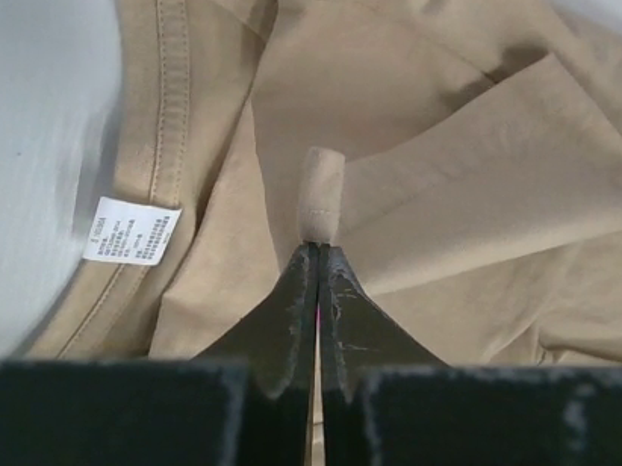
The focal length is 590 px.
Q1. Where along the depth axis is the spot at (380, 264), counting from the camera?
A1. 23.2 centimeters

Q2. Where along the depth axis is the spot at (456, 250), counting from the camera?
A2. 24.3 centimeters

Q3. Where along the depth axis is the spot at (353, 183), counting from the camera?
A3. 24.4 centimeters

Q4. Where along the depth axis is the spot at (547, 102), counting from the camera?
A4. 26.9 centimeters

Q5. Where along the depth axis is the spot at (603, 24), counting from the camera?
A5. 27.5 centimeters

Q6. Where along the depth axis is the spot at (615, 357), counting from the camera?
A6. 35.0 centimeters

